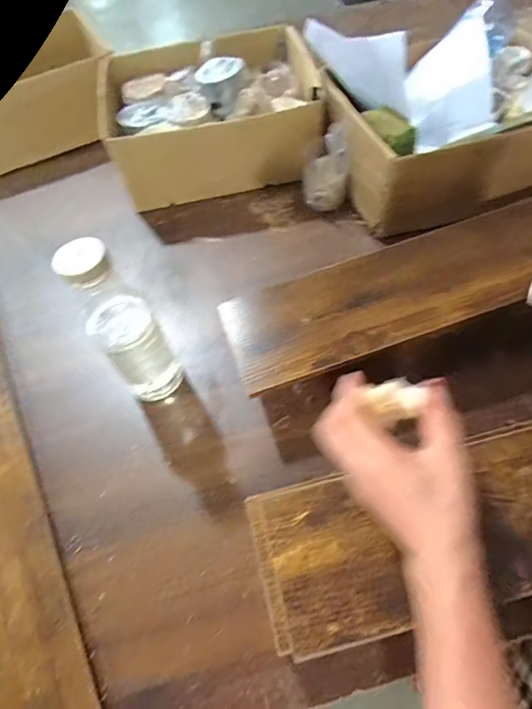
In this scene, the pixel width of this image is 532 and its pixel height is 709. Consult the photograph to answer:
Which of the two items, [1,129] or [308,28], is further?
[1,129]

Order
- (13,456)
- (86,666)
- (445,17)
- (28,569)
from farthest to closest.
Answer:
(445,17) > (13,456) > (28,569) > (86,666)

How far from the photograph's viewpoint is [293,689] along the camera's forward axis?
0.345 metres

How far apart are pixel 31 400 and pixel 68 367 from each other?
5.7cm

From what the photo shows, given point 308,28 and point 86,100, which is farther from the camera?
point 86,100

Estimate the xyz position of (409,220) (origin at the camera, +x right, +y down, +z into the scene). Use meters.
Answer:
(0.201, -0.188, 0.581)

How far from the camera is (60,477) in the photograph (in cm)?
44.3

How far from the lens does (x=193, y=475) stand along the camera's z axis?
44.3cm

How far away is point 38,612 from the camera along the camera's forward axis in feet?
1.229

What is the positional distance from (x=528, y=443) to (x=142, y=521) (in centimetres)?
37.7

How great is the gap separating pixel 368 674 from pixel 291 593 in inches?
3.92

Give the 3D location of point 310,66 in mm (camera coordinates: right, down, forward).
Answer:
(68, -439, 632)

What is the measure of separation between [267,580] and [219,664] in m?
0.089

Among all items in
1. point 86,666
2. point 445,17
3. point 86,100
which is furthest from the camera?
point 445,17

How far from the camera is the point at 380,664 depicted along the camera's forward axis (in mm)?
344

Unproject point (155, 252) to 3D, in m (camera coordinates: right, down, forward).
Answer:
(-0.161, -0.148, 0.604)

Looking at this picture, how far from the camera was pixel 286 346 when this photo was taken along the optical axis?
1.426ft

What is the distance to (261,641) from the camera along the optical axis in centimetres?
36.4

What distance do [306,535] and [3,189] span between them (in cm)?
76.4

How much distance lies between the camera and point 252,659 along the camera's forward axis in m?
0.358

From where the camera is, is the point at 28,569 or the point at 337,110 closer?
the point at 28,569

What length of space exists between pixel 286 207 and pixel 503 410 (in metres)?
0.412

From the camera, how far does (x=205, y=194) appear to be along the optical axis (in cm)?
65.3
